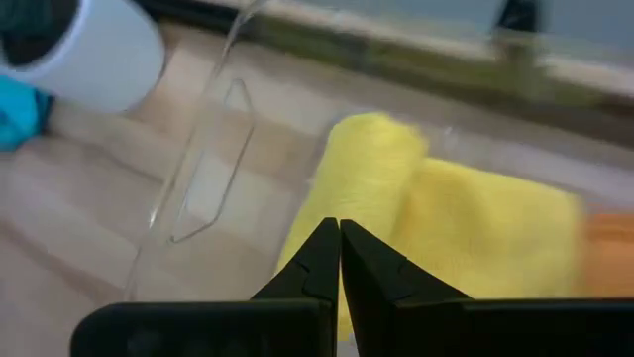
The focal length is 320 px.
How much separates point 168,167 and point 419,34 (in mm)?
211

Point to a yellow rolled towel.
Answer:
(435, 228)

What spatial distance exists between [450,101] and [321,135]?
86mm

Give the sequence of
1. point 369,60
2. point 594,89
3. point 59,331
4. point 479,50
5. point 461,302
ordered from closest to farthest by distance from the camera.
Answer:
point 461,302 → point 594,89 → point 479,50 → point 369,60 → point 59,331

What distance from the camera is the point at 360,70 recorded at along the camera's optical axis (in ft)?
0.740

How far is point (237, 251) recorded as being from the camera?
0.229m

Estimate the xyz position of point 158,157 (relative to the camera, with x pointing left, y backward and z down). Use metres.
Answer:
(0.129, -0.265, -0.016)

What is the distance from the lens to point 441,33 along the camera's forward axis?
206 mm

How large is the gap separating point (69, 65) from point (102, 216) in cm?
12.2

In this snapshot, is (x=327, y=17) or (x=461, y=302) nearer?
(x=461, y=302)

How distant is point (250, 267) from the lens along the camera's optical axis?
224 millimetres

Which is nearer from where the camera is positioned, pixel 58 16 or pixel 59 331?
pixel 58 16

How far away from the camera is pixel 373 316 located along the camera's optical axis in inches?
2.60

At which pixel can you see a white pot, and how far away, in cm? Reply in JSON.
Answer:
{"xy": [99, 55], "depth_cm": 23.2}

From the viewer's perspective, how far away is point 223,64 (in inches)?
10.33

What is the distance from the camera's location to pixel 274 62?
0.814 feet

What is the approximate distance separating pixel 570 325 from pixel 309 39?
230 millimetres

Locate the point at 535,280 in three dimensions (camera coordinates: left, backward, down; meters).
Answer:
(-0.102, -0.147, 0.048)

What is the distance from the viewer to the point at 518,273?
14.9cm
